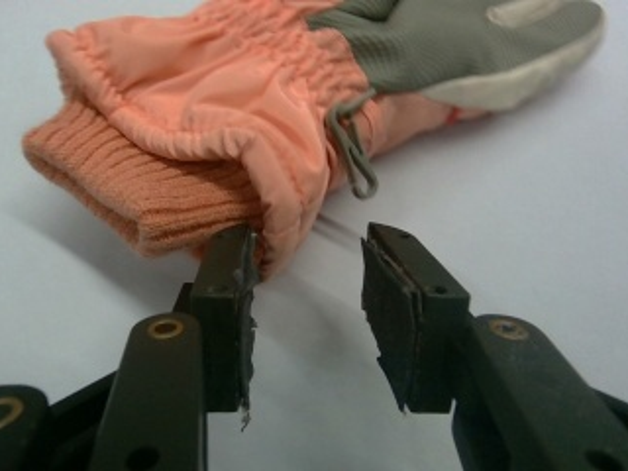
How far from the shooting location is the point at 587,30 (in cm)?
17.6

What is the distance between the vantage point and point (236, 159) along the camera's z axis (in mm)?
90

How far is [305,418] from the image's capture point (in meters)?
0.114

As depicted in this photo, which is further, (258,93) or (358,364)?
(358,364)

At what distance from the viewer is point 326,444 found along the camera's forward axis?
112mm

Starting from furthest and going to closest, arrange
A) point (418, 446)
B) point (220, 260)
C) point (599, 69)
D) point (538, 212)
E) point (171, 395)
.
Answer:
point (599, 69) → point (538, 212) → point (418, 446) → point (220, 260) → point (171, 395)

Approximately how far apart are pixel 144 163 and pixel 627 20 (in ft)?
0.827

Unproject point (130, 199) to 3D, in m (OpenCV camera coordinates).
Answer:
(-0.040, -0.008, 0.090)

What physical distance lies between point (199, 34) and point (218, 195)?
5.3cm

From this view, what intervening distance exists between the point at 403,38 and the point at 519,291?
0.287ft

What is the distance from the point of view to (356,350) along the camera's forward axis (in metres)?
0.125

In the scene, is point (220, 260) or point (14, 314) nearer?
point (220, 260)

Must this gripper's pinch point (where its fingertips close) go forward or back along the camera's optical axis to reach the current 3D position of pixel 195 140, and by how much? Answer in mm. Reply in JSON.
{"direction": "back", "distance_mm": 22}

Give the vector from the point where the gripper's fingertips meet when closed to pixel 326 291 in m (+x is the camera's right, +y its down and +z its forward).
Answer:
(0.006, 0.011, 0.021)

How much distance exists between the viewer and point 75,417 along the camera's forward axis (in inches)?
2.32

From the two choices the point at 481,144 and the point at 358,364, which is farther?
the point at 481,144

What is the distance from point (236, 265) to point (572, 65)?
6.58 inches

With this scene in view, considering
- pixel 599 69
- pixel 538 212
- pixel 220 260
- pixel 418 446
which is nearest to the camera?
pixel 220 260

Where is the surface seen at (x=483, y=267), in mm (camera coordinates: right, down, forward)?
(54, 10, 144)

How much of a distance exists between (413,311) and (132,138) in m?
0.071

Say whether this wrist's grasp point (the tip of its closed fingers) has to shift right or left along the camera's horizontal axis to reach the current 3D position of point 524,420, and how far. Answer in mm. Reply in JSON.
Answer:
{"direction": "right", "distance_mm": 27}

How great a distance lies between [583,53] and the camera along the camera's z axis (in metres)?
0.177

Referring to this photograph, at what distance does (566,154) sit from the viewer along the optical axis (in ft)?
0.569

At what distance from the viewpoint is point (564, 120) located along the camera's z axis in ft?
0.601

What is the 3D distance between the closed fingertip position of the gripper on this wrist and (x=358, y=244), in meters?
0.034

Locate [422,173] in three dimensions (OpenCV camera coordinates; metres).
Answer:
(0.039, -0.023, 0.160)

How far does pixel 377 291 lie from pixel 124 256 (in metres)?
0.085
